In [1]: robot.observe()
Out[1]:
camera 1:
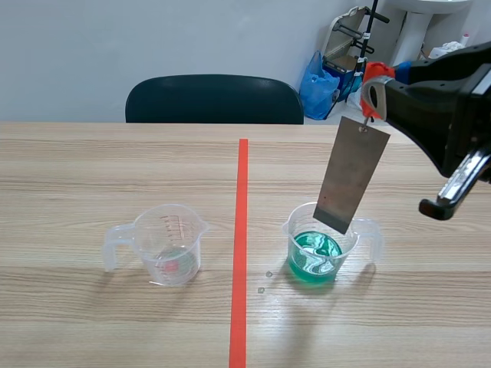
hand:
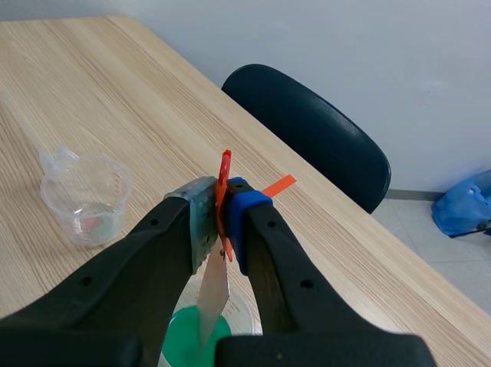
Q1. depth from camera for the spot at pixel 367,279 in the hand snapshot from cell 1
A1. 45.5 cm

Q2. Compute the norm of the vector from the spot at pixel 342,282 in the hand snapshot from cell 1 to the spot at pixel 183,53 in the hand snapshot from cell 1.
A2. 77.9 cm

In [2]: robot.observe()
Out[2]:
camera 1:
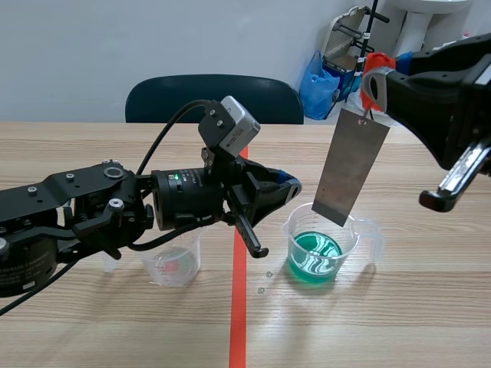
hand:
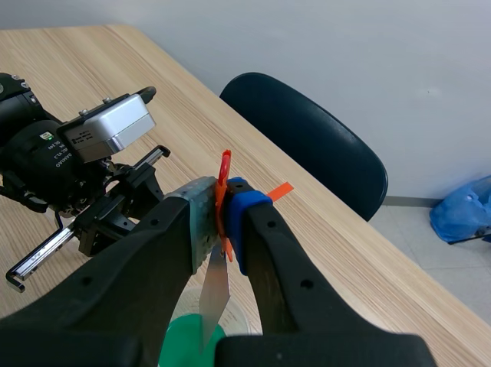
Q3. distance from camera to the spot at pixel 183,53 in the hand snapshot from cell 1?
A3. 89.7 cm

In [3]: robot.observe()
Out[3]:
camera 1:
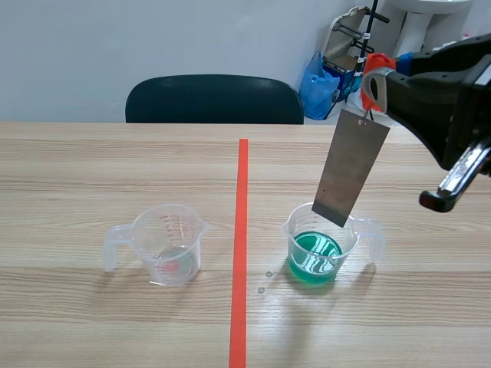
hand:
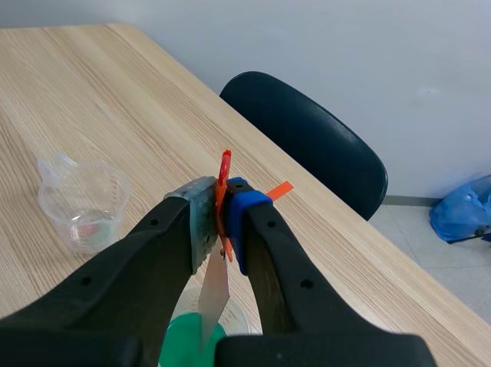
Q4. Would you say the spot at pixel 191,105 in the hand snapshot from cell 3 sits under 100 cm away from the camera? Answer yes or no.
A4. yes

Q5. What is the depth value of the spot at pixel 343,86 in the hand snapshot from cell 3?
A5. 106.5 cm

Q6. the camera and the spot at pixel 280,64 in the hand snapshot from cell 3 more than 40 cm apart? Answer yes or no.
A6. yes

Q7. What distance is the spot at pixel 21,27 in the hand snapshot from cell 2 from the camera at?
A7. 76.6 cm

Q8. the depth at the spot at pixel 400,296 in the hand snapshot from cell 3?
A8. 46.0 cm

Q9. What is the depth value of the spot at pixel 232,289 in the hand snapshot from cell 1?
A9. 38.6 cm

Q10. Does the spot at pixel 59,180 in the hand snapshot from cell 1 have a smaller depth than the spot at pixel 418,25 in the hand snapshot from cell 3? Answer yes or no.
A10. yes

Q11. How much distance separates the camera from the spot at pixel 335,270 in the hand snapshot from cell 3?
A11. 46.0 cm

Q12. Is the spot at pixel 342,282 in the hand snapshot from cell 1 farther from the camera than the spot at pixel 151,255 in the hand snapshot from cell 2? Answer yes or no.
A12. yes

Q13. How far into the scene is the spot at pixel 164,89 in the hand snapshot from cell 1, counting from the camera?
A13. 63.2 cm

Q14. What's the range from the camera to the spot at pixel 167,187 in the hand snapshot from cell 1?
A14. 46.8 cm

